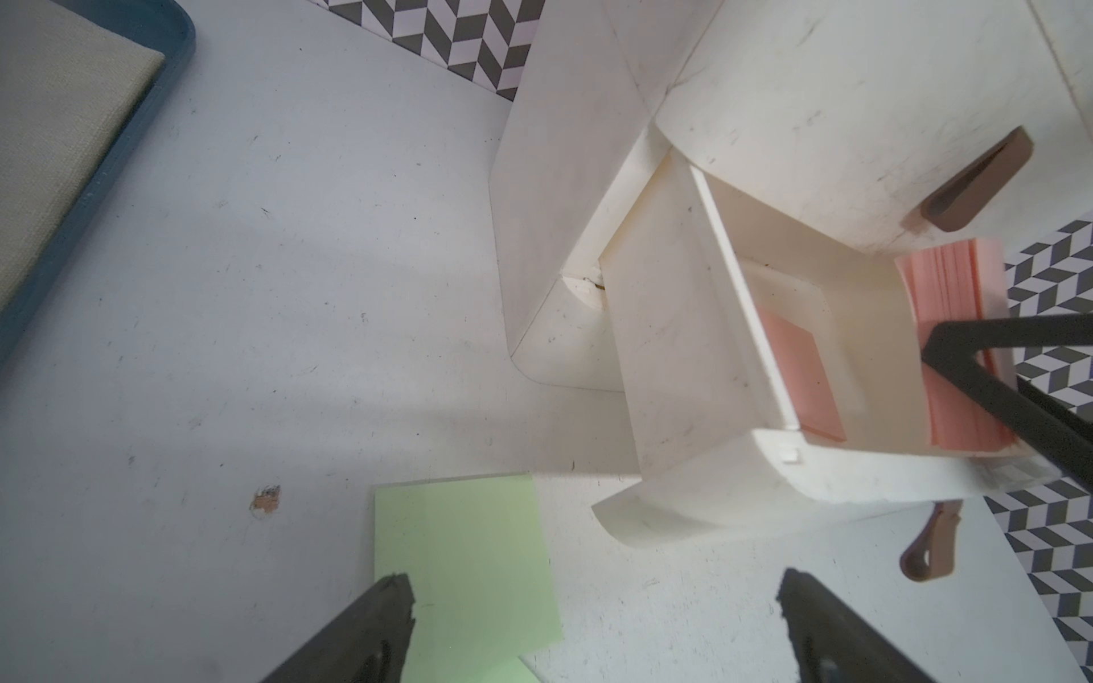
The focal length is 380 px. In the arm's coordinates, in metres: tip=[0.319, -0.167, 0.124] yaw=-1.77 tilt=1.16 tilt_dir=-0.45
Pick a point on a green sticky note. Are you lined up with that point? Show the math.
Green sticky note: at (461, 567)
Where the gripper would land, going straight down: (461, 613)
Error right in the image ≈ -0.002 m
Error up in the image ≈ 0.017 m
Image right, in the arm's axes = (cos(yaw), sin(yaw)) = (cos(-1.77), sin(-1.77)) = (-0.198, -0.980)
Image up, in the arm's axes = (-sin(yaw), cos(yaw)) = (0.980, -0.198)
Move = error right × image right + error up × image up = -0.002 × (-0.198, -0.980) + 0.017 × (0.980, -0.198) = (0.017, -0.001) m
Target = tip + move = (0.319, -0.167) + (0.017, -0.001) = (0.336, -0.168) m
Length of the move = √(0.017² + (-0.001)²) = 0.017 m
Lined up (within 0.02 m)? 0.017 < 0.02, so yes
